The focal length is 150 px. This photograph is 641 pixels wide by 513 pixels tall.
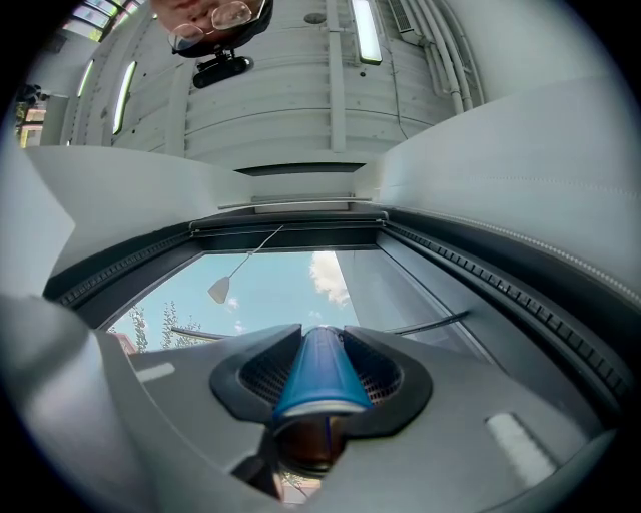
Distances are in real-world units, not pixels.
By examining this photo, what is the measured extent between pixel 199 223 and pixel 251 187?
698 millimetres

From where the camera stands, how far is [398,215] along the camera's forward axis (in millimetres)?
428

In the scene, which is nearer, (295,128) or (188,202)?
(188,202)

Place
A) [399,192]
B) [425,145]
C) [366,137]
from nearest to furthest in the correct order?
[425,145]
[399,192]
[366,137]

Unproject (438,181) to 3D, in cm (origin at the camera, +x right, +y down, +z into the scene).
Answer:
(26.6, -16.3, 28.5)

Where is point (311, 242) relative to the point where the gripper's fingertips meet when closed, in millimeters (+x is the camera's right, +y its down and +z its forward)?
(-30, -81, 369)

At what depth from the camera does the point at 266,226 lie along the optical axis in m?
0.433

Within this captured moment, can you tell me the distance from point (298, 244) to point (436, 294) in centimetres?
38.6

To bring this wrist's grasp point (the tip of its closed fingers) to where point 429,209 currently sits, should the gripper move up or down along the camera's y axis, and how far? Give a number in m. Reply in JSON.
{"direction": "up", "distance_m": 0.159}

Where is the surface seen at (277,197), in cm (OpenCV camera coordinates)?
(-34.3, -40.5, 107.2)

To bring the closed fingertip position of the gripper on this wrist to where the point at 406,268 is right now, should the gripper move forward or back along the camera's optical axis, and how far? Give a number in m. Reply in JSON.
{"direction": "forward", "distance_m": 0.213}

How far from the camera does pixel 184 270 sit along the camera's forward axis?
1.269ft

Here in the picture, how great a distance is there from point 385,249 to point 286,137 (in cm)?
141.4

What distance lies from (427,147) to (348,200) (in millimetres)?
407

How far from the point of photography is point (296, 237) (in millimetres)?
458

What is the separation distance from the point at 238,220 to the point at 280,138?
1.234 m

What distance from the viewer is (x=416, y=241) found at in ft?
0.953

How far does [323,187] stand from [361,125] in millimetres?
817

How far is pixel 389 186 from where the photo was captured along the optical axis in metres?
0.533

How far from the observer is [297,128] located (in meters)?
1.175

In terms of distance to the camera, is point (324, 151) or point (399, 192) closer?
point (399, 192)

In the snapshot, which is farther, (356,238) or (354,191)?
(354,191)

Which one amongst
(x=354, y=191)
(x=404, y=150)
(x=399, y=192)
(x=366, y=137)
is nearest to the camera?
(x=404, y=150)

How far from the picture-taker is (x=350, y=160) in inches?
44.19

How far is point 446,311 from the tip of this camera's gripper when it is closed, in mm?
227

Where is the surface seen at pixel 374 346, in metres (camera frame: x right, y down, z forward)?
(0.028, 0.052, 0.073)

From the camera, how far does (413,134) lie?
3.976 ft
